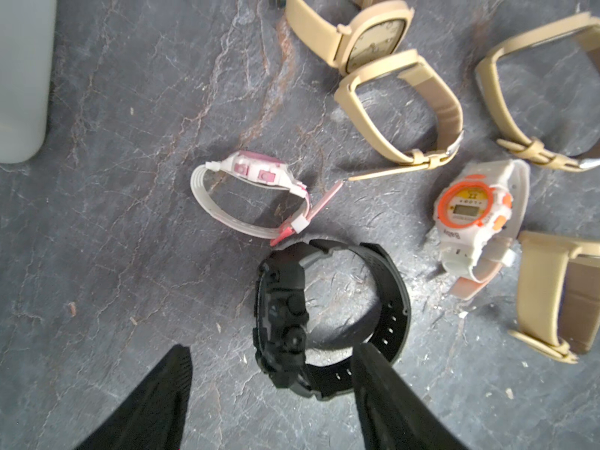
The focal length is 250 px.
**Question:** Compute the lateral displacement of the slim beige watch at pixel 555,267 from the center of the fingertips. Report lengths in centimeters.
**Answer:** Right 13.8 centimeters

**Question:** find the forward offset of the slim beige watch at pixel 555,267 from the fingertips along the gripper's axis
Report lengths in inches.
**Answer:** 1.4 inches

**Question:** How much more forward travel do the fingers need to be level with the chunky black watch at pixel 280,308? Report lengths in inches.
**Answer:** 0.6 inches

